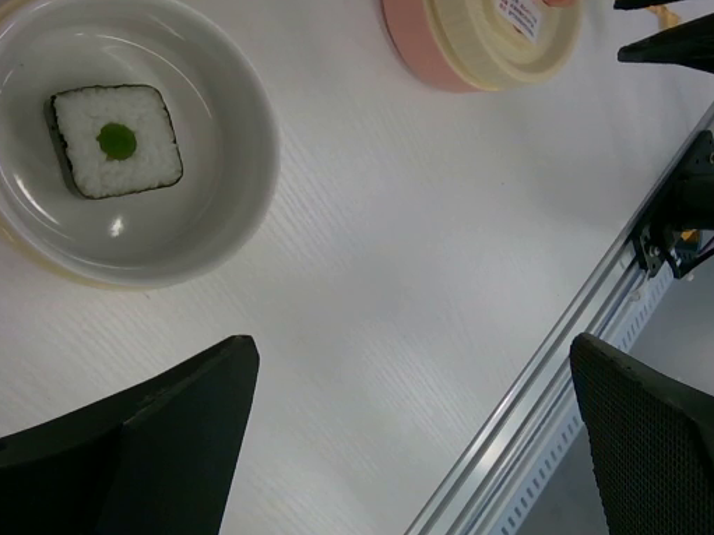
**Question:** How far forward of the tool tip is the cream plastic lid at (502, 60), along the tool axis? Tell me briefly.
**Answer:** About 20.7 cm.

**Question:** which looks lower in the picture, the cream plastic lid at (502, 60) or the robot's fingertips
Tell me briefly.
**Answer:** The robot's fingertips are lower in the picture.

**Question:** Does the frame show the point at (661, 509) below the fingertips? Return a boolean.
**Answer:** True.

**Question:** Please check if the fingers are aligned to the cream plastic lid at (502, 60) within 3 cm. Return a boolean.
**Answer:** false

